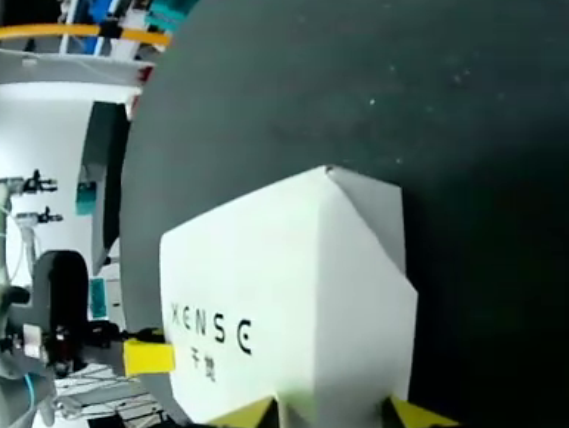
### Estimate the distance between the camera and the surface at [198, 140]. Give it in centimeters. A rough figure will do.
31cm

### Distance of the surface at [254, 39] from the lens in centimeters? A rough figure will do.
25cm

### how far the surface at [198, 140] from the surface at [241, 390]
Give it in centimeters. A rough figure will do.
25cm

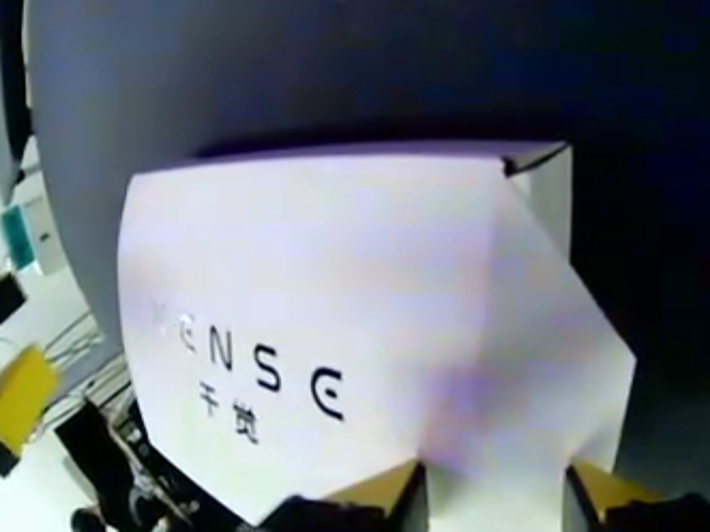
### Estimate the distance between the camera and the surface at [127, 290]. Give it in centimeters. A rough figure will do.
24cm

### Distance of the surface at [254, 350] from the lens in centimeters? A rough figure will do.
16cm

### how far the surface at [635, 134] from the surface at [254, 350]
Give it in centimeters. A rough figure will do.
14cm

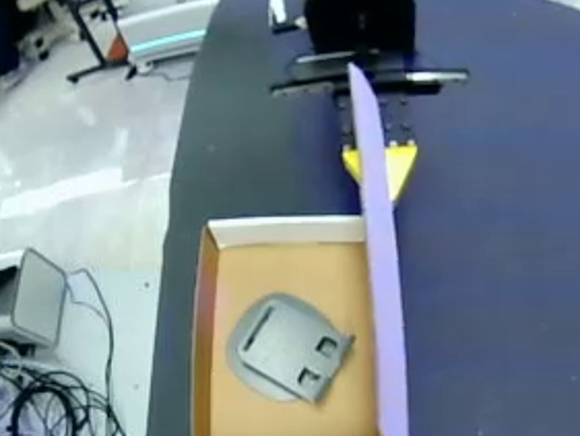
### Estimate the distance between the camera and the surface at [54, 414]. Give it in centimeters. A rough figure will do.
94cm

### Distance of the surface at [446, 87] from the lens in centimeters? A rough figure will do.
49cm

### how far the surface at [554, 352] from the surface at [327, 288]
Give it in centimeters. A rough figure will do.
21cm

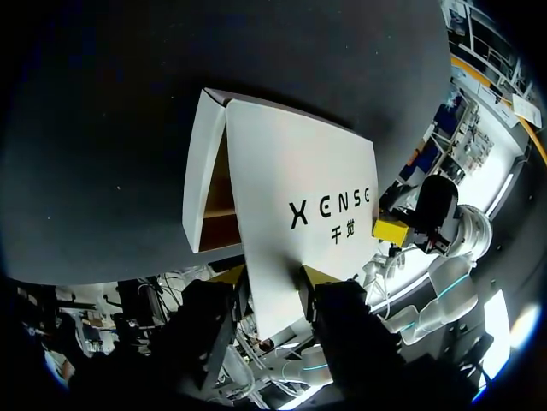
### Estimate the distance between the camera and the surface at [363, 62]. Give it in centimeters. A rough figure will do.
14cm

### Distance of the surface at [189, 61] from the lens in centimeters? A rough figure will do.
8cm

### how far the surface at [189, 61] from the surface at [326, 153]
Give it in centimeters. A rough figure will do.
12cm

